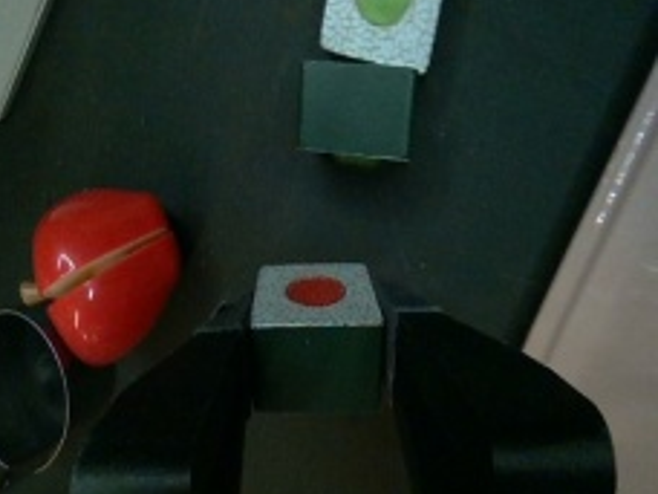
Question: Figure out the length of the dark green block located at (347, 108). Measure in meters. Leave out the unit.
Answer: 0.035

